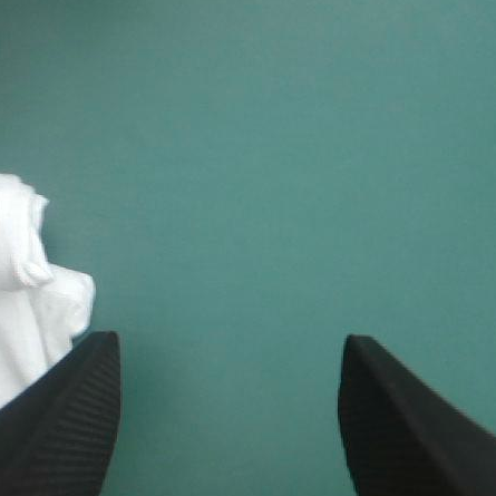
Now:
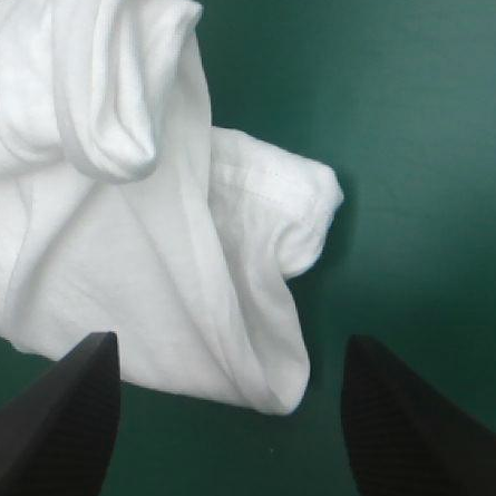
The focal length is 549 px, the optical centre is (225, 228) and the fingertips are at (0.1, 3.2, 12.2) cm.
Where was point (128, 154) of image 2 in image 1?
[42, 275]
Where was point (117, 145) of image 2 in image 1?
[36, 271]
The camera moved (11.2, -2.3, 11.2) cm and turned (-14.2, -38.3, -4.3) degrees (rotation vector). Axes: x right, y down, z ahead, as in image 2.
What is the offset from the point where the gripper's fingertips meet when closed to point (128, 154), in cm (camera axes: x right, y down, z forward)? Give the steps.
Same point in image 1: (42, 275)
Lens distortion: small
Without the rotation = (42, 275) rotated by (14.2, 38.3, 4.3) degrees = (428, 133)
Disparity in x = 428 - 128 = 300 px
Pixels from centre = 428 - 225 = 203 px
Depth = (focal length × move right - pixels from centre × move ahead) / disparity = (549 × 11.2 - 203 × 11.2) / 300 = (6148.8 - 2273.6) / 300 = 3875.2 / 300 = 12.9 cm
Right of the camera = (x - centre x) × depth / focal length = (128 - 225) × 12.9 / 549 = -2.3 cm
Down from the camera = (y - centre y) × depth / focal length = (154 - 228) × 12.9 / 549 = -1.7 cm
Offset = (right, down, depth) - fingertips = (-2.3, -1.7, 12.9) - (0.1, 3.2, 12.2) = (-2.4, -4.9, 0.7) cm
If I closed now, would that point be between the fingertips? no
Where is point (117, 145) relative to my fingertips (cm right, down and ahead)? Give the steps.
Same point in image 1: (36, 271)
Lens distortion: small
Without the rotation = (36, 271) rotated by (14.2, 38.3, 4.3) degrees = (422, 129)
Disparity in x = 422 - 117 = 305 px
Pixels from centre = 422 - 225 = 197 px
Depth = (focal length × move right - pixels from centre × move ahead) / disparity = (549 × 11.2 - 197 × 11.2) / 305 = (6148.8 - 2206.4) / 305 = 3942.4 / 305 = 12.9 cm
Right of the camera = (x - centre x) × depth / focal length = (117 - 225) × 12.9 / 549 = -2.5 cm
Down from the camera = (y - centre y) × depth / focal length = (145 - 228) × 12.9 / 549 = -2.0 cm
Offset = (right, down, depth) - fingertips = (-2.5, -2.0, 12.9) - (0.1, 3.2, 12.2) = (-2.6, -5.2, 0.7) cm
If I closed now, would that point be between the fingertips? no
